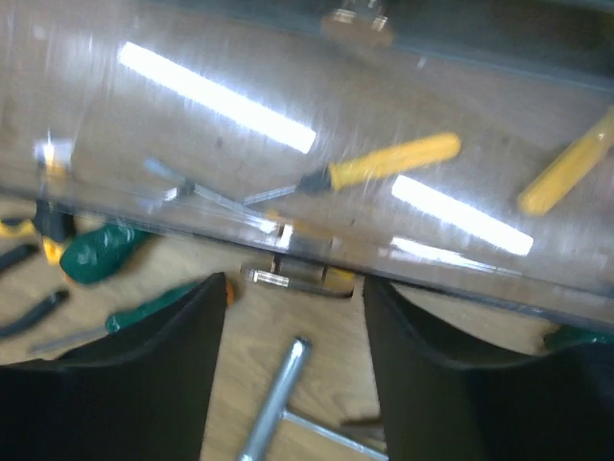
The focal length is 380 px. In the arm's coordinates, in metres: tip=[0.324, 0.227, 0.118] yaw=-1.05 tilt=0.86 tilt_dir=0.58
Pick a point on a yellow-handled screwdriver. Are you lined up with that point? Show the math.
Yellow-handled screwdriver: at (389, 161)
Going straight down, the gripper lands at: (311, 259)
Gap right in the picture ≈ 0.049 m
Gap up in the picture ≈ 0.061 m
Picture right, in the arm's axes = (cos(yaw), sin(yaw)) = (cos(-1.05), sin(-1.05)) = (0.498, -0.867)
Picture up, in the arm's axes = (-sin(yaw), cos(yaw)) = (0.867, 0.498)
Move = gap right × picture right + gap up × picture up = 0.049 × (0.498, -0.867) + 0.061 × (0.867, 0.498) = (0.077, -0.012) m
New position = tip + move = (0.324, 0.227) + (0.077, -0.012) = (0.401, 0.215) m
Distance to move = √(0.077² + (-0.012)²) = 0.078 m
Lined up (within 0.02 m)? 0.078 ≥ 0.02, so no
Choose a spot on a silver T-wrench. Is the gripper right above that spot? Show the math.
Silver T-wrench: at (276, 405)
Going straight down, the gripper lands at: (311, 259)
Gap right in the picture ≈ -0.025 m
Gap up in the picture ≈ -0.100 m
Picture right, in the arm's axes = (cos(yaw), sin(yaw)) = (cos(-1.05), sin(-1.05)) = (0.498, -0.867)
Picture up, in the arm's axes = (-sin(yaw), cos(yaw)) = (0.867, 0.498)
Move = gap right × picture right + gap up × picture up = -0.025 × (0.498, -0.867) + (-0.100) × (0.867, 0.498) = (-0.099, -0.028) m
New position = tip + move = (0.324, 0.227) + (-0.099, -0.028) = (0.225, 0.199) m
Distance to move = √((-0.099)² + (-0.028)²) = 0.103 m
Lined up (within 0.02 m)? 0.103 ≥ 0.02, so no
